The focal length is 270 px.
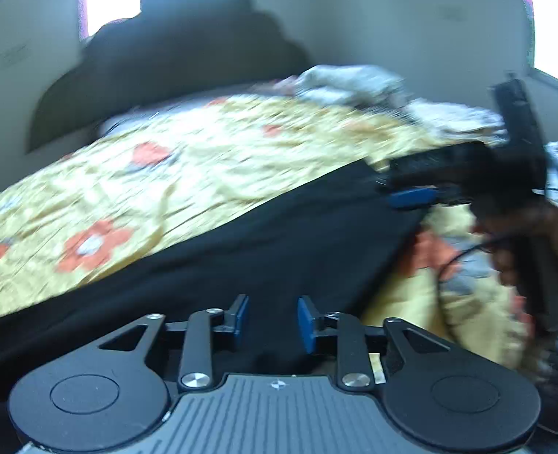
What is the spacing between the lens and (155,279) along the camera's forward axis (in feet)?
0.69

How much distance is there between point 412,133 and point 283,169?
0.39 meters

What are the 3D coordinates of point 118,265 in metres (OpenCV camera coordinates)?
(-0.157, 0.036, 0.233)

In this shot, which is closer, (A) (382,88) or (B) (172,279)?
(B) (172,279)

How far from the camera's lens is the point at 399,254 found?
23.4cm

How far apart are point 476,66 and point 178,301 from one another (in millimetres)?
1928

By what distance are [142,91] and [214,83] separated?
45.1cm

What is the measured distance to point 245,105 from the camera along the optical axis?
2.589 feet

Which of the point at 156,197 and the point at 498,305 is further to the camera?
the point at 156,197

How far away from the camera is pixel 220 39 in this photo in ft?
4.44

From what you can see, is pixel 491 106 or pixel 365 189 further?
pixel 491 106

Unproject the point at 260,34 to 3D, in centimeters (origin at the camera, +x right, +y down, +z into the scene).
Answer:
(-12.4, -129.6, 151.5)

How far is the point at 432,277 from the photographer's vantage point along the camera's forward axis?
0.20m

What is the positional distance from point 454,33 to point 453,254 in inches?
69.95

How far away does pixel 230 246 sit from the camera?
24.5 centimetres

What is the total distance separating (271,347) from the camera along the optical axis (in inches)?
6.48

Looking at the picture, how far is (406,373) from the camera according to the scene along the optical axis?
5.9cm

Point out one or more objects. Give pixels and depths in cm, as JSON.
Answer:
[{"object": "dark headboard", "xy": [178, 65], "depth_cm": 126.9}, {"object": "yellow flowered bedspread", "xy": [193, 152], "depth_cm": 47.0}, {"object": "pale wall", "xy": [409, 32], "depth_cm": 130.7}, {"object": "black pants", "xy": [262, 248], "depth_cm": 24.4}]
